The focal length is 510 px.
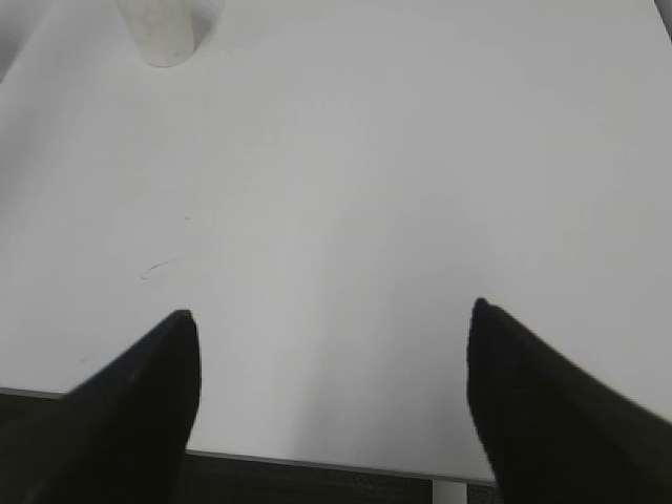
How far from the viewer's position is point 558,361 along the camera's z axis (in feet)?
0.30

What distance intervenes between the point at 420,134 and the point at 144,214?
0.790ft

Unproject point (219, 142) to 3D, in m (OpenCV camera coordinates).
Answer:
(-0.103, -0.079, 0.450)

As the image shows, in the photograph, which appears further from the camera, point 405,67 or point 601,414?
point 405,67

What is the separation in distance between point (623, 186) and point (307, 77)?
11.56 inches

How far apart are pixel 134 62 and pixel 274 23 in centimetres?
14.7

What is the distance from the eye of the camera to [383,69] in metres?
0.50

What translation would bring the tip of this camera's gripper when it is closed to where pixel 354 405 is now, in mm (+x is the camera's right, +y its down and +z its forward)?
(11, 84, 204)

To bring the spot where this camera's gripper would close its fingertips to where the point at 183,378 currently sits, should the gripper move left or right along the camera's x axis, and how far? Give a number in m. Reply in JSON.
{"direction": "left", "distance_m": 0.031}

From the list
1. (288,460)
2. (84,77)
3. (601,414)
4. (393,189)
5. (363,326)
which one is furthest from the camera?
(84,77)

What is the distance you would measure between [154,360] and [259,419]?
0.25 metres

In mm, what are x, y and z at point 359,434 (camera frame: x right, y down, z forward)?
(13, 123, 316)

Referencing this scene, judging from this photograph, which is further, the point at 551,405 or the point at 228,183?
the point at 228,183

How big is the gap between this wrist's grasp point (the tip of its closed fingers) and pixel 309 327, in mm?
238

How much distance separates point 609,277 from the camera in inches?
14.70

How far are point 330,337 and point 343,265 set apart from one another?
0.06 m

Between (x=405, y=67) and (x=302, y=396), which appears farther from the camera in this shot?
(x=405, y=67)

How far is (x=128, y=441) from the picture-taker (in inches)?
3.28

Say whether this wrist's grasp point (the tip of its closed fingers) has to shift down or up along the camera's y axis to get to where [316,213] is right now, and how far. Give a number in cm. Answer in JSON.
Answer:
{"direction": "up", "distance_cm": 4.1}

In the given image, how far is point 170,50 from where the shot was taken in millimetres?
488

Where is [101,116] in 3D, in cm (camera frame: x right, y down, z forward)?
(-21.4, -10.5, 46.8)

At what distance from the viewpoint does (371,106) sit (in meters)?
0.47

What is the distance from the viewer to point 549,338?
0.35 meters

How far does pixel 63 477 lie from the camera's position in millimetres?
63

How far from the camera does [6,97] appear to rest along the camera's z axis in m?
0.48

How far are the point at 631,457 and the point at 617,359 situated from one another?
1.041 feet

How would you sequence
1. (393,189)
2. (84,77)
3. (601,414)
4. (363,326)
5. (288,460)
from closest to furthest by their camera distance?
(601,414) → (288,460) → (363,326) → (393,189) → (84,77)
